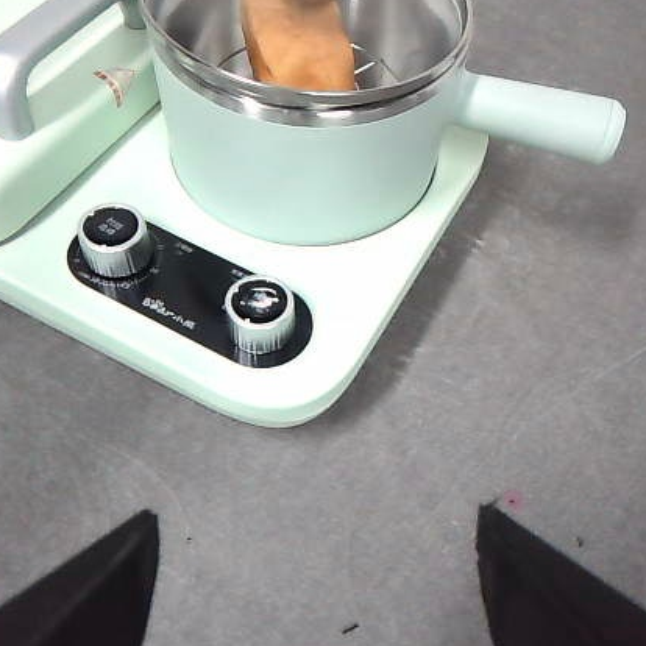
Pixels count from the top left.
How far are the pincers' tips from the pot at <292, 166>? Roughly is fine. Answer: about 24 centimeters
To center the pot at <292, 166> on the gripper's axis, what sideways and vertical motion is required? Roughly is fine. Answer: left: 1 centimeter, up: 4 centimeters
